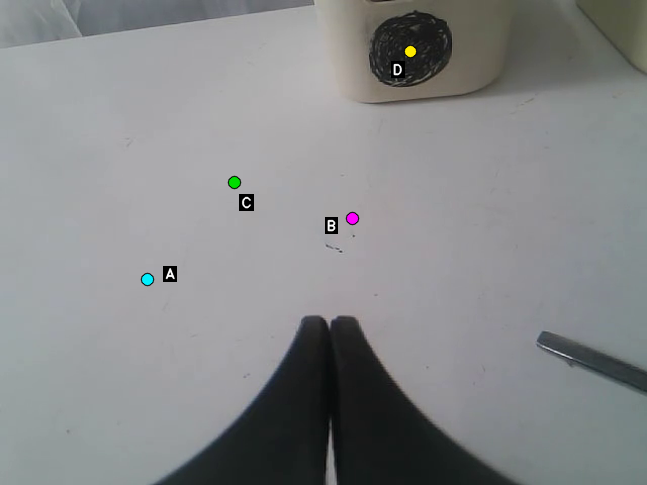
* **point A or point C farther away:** Point C
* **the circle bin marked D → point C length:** 15.7 cm
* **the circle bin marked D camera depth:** 35.3 cm
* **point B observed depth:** 31.4 cm
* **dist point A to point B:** 13.1 cm
